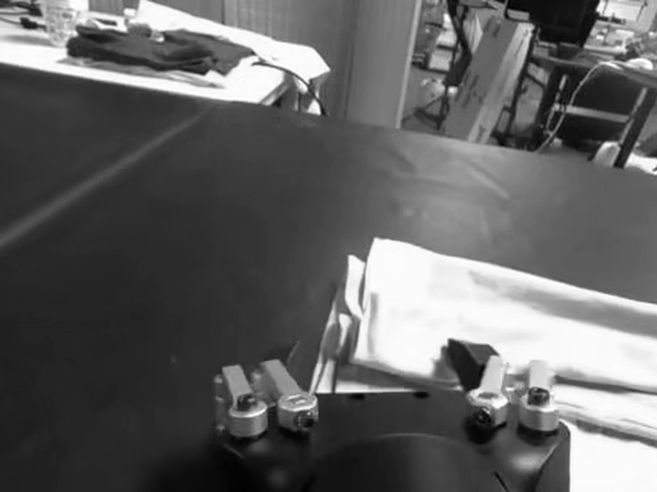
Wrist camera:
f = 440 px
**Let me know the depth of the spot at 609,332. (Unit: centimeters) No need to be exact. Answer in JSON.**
{"value_cm": 25}

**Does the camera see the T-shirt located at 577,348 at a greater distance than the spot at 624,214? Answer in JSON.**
{"value": false}

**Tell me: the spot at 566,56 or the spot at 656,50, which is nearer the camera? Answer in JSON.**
{"value": "spot at 566,56"}

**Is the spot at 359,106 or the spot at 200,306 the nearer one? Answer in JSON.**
{"value": "spot at 200,306"}

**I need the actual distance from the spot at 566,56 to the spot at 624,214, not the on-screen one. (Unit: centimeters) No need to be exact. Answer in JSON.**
{"value_cm": 205}

